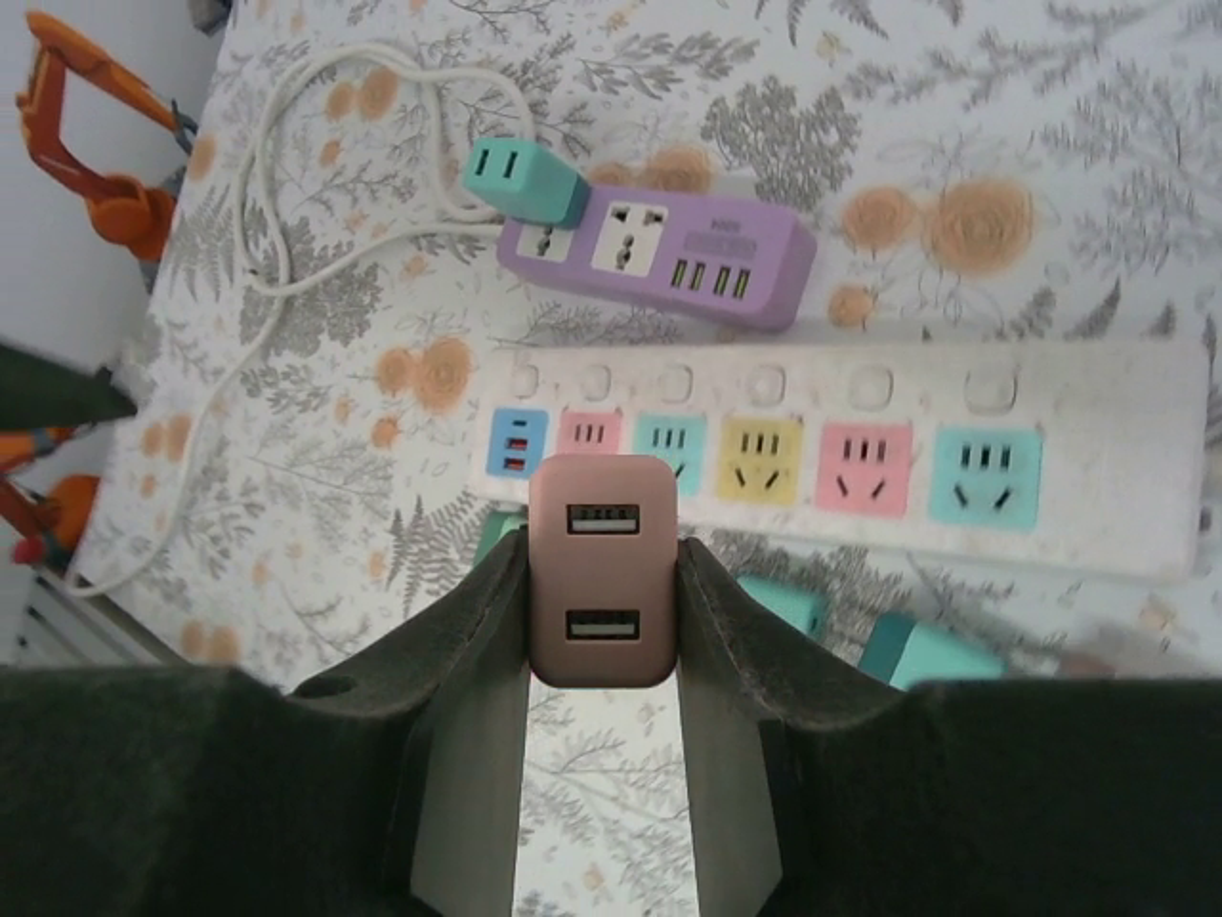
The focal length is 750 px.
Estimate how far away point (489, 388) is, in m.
0.39
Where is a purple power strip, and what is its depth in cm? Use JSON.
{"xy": [755, 230], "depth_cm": 31.8}
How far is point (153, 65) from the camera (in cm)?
66.5
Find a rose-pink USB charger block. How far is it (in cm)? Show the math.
Position in the image: (602, 612)
Edges: (602, 455), (602, 686)
Size in the image = 686 - 455 = 231 px
Actual size ≈ 4.0 cm
Distance = focal length × actual size / size in the image = 750 × 4.0 / 231 = 13.0 cm
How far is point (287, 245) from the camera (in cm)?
54.7
